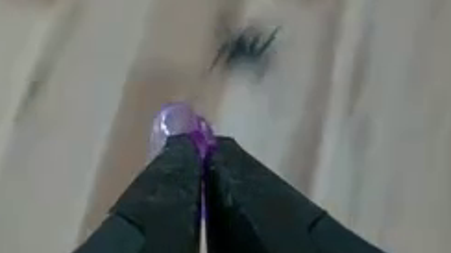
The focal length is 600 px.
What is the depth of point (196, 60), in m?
0.272
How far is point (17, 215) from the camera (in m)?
0.252
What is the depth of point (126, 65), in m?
0.274
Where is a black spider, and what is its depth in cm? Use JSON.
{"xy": [246, 43], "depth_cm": 27.4}
